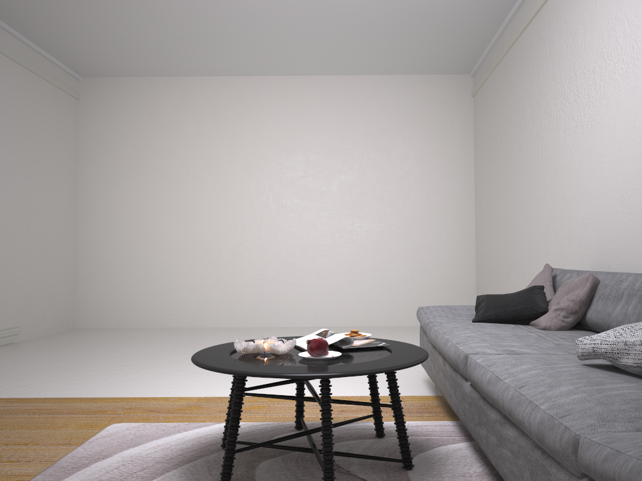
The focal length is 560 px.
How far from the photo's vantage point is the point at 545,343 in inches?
95.8

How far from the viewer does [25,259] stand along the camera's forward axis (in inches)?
234

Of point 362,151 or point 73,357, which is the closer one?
point 73,357

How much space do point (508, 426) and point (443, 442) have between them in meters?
0.80

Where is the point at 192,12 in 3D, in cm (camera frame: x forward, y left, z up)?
(531, 144, 219)

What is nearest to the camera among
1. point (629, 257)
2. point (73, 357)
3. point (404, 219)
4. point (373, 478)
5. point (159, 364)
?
point (373, 478)

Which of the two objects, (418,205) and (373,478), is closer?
(373,478)

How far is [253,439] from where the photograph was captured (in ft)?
8.16

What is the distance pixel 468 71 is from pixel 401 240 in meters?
2.30

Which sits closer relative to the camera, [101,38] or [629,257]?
[629,257]

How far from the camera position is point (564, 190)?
417 cm

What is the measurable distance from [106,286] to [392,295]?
11.9 feet

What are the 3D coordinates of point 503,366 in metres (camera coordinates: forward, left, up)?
(1.94, -0.56, -0.44)

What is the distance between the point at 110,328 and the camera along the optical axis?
6.97 metres

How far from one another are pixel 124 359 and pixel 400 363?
136 inches

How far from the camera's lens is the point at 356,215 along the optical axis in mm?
7061

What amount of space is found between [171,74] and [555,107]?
4834 mm

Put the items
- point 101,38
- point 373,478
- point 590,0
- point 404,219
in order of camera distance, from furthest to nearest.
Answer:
1. point 404,219
2. point 101,38
3. point 590,0
4. point 373,478

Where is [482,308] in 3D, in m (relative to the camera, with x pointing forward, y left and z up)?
(3.17, -0.79, -0.38)

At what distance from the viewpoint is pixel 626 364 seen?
165 centimetres

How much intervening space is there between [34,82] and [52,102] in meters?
0.41

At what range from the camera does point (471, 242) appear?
23.1 feet

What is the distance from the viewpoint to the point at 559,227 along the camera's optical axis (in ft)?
14.0
